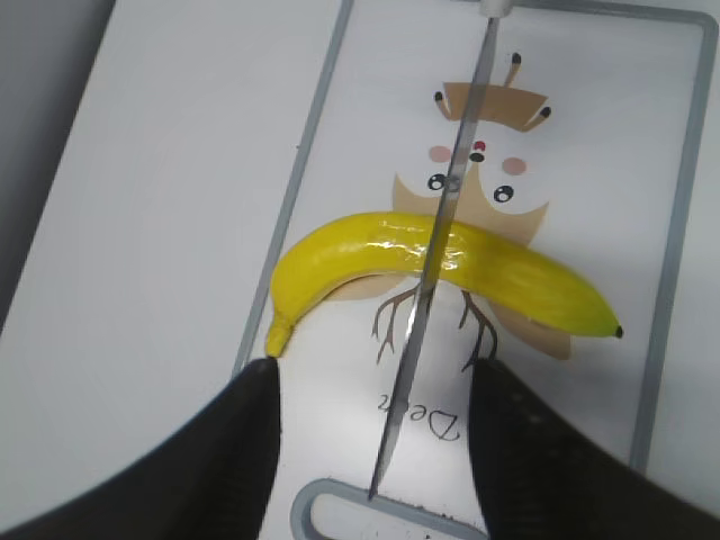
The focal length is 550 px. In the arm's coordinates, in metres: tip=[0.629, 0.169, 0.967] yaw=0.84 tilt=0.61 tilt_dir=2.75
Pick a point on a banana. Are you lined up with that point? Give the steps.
Banana: pixel (356, 246)
Spot straight below the gripper: (447, 386)
Offset right in the picture ≈ -0.042 m
Offset up in the picture ≈ 0.071 m
Picture right, in the arm's axes = (cos(yaw), sin(yaw)) = (cos(0.84), sin(0.84)) = (0.667, 0.745)
Picture up, in the arm's axes = (-sin(yaw), cos(yaw)) = (-0.745, 0.667)
Move = offset right * picture right + offset up * picture up = -0.042 * (0.667, 0.745) + 0.071 * (-0.745, 0.667) = (-0.081, 0.016) m
Goal = tip + move = (0.629, 0.169) + (-0.081, 0.016) = (0.548, 0.185) m
Distance to move = sqrt((-0.081)^2 + 0.016^2) = 0.083 m
Lined up (within 0.02 m)? 0.083 >= 0.02, so no
